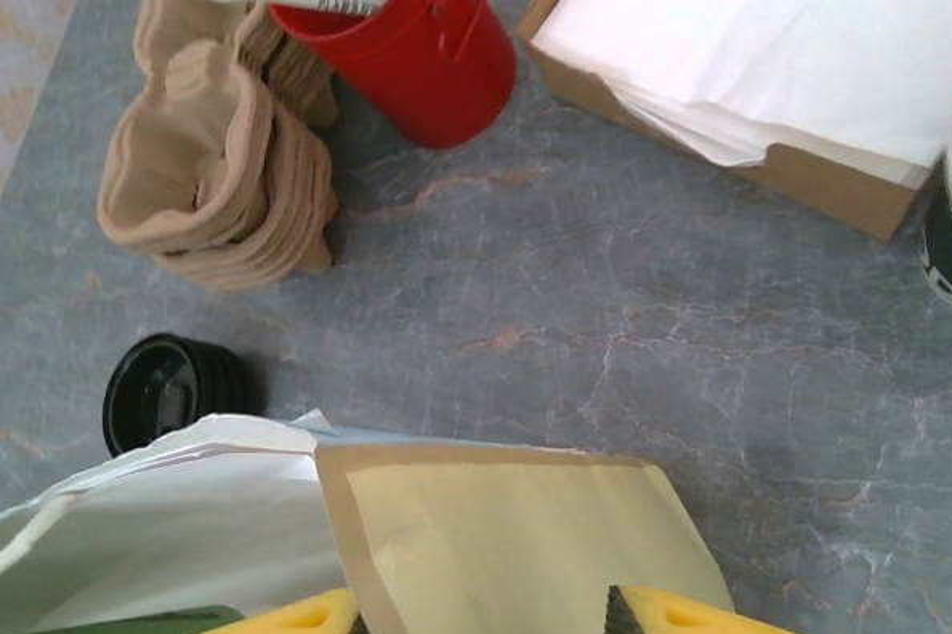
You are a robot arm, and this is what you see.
Question: If you walked around to the far side and faced the camera, would the loose black lid located at 169,393 be on your left or right relative to the red cup located at 415,55?
Answer: right

Question: Dragging a cursor across the photo from the right edge to the left edge, which would it pass first, the loose black lid located at 169,393 or the red cup located at 415,55?
Answer: the red cup

Question: Starting at the middle of the photo, does the path to the napkin box located at 776,82 head away from or towards the right border?
Answer: towards

Question: Would the right arm have the shorter reach to the napkin box located at 776,82, if arms stood at the photo's left and right edges?
Answer: yes

